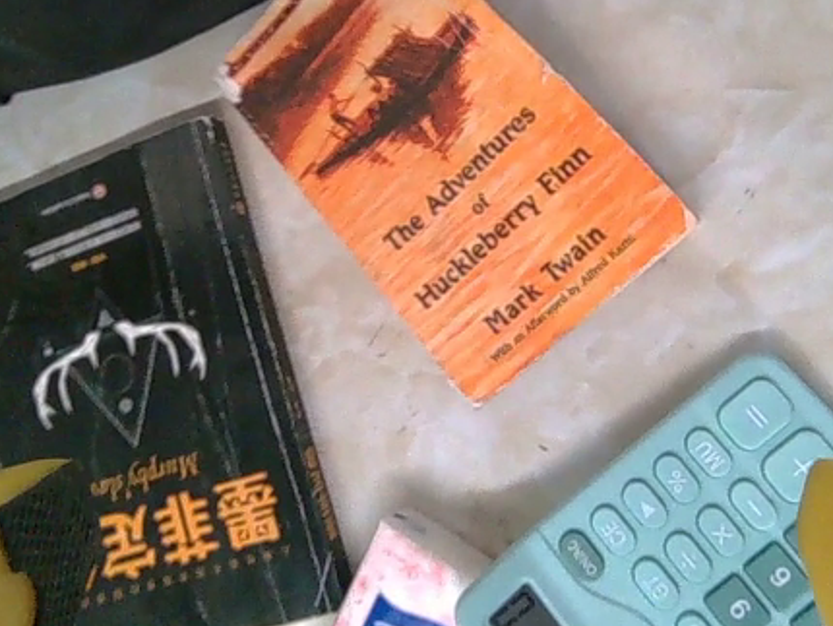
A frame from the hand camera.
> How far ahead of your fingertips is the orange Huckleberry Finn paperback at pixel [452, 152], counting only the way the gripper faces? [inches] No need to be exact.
8 inches.
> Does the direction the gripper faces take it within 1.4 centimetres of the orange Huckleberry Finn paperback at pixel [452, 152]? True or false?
False.
